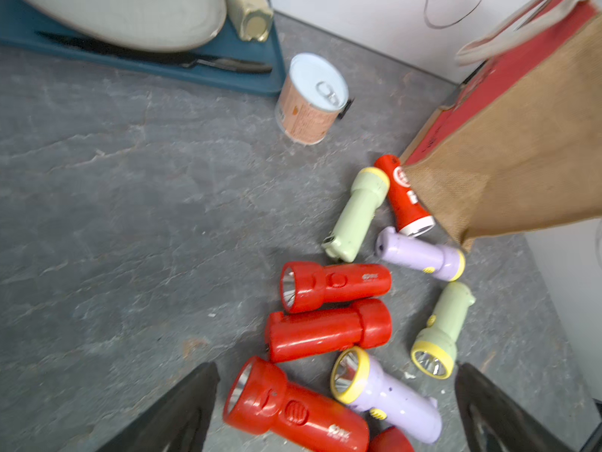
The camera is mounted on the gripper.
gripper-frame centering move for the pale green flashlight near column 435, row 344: right by 0.109 meters, then down by 0.143 meters
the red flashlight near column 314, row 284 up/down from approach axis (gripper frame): down by 0.058 meters
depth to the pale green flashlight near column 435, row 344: 0.277 meters
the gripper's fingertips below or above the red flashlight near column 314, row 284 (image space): below
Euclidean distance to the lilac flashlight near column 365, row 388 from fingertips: 0.152 meters
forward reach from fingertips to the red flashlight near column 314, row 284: 0.120 meters
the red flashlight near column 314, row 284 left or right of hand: left
